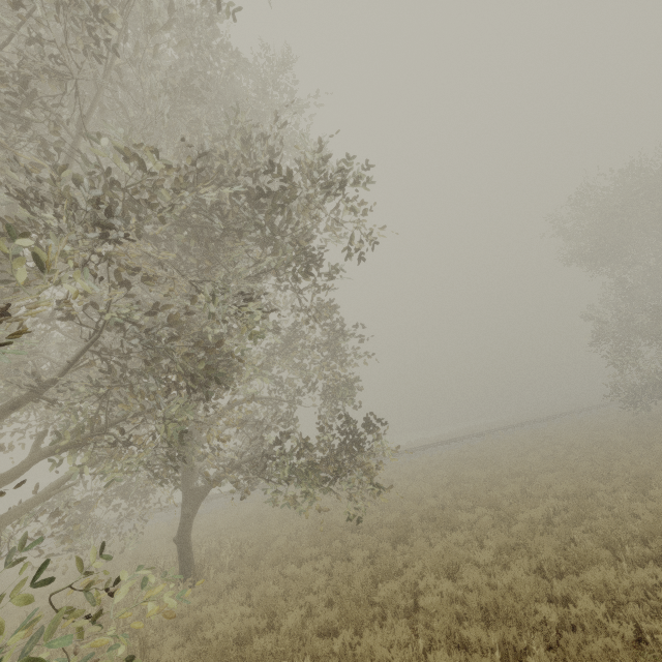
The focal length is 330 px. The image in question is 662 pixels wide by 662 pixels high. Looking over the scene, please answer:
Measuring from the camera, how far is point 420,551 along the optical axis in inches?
343

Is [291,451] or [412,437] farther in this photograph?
[412,437]

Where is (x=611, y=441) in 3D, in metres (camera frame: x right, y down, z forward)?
(15.51, 6.08, 18.28)

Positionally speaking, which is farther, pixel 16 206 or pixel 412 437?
pixel 412 437

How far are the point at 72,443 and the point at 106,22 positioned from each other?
260 inches

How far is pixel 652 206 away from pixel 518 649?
2490 cm

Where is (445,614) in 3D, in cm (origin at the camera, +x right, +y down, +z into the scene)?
(199, 495, 577)

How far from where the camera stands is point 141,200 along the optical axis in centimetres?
411

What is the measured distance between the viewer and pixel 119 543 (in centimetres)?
1636

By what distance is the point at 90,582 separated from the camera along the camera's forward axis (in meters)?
3.55

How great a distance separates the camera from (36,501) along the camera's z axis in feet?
20.0

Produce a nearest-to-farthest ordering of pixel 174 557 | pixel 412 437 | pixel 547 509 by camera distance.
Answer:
pixel 547 509, pixel 174 557, pixel 412 437

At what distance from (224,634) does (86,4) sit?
10.3 metres

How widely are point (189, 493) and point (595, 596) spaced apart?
10058 millimetres

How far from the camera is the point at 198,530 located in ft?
49.0

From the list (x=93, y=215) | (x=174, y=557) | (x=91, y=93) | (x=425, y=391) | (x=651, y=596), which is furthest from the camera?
(x=425, y=391)

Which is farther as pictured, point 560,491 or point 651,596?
point 560,491

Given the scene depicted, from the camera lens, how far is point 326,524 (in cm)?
1211

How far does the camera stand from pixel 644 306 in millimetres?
24938

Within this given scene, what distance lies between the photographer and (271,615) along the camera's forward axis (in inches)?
269

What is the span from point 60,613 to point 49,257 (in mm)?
2571
